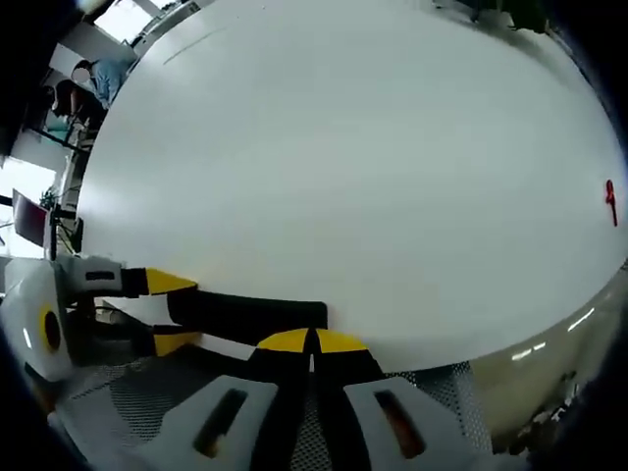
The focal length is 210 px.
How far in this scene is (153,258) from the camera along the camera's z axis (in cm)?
18.5

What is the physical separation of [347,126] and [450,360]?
19.9 cm

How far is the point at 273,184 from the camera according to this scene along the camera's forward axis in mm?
156

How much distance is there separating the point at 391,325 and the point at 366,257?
1.98 inches

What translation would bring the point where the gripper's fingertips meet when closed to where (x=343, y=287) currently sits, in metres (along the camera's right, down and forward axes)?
(0.009, -0.021, 0.007)

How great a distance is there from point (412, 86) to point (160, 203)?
0.29 meters

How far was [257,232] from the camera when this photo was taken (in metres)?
0.15

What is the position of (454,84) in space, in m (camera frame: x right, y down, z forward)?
(0.140, -0.150, 0.126)

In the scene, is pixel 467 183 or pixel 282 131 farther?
pixel 282 131

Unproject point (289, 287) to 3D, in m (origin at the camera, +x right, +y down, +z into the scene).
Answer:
(-0.016, 0.036, 0.144)

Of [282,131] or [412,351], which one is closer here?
[412,351]

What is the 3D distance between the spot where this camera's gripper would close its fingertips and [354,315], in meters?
0.02

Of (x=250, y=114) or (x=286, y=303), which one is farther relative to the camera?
(x=250, y=114)

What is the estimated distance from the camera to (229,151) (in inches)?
6.73

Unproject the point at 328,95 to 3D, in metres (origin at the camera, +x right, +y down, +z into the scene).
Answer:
(0.013, -0.125, 0.154)

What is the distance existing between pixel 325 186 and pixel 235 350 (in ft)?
0.49

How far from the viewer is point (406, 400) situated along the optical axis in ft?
0.15

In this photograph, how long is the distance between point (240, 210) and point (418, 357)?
0.581ft

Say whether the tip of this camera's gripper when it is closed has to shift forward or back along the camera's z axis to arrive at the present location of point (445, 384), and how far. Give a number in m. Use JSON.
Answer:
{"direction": "back", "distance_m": 0.026}

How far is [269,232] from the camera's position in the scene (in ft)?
0.50

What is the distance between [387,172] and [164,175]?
9.38 inches

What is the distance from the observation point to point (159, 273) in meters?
0.13

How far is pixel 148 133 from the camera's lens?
0.731 feet

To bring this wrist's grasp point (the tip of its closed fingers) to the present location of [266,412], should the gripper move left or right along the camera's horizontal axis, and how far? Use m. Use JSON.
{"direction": "left", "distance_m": 0.024}

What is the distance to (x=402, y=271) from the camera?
0.418 feet
